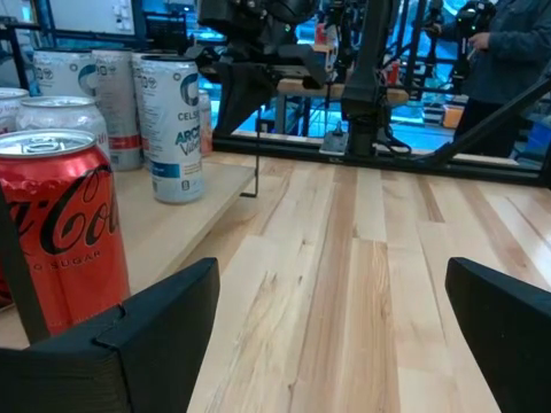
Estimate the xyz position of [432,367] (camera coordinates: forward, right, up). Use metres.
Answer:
(0.286, 0.125, -0.129)

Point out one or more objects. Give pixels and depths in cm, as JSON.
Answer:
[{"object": "red cola can", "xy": [49, 224], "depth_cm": 20.2}]

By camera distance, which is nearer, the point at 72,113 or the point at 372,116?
the point at 72,113

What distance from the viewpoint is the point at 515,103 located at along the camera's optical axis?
65.8cm

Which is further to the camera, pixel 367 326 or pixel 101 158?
pixel 367 326

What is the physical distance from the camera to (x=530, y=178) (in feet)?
2.258

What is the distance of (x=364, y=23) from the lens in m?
0.655

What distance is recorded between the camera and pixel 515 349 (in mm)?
75

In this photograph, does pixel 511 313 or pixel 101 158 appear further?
pixel 101 158

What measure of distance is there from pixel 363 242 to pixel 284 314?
17.3cm

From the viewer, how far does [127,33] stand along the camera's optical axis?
4.798 metres

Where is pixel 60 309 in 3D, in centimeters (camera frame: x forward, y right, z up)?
(22.1, -12.4, -6.0)

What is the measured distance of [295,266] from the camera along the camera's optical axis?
412 mm

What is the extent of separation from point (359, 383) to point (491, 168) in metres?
0.629

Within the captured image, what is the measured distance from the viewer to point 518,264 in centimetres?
43.1

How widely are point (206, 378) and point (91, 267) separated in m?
0.118

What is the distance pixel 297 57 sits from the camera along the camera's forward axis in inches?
14.67

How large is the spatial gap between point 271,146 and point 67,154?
613mm
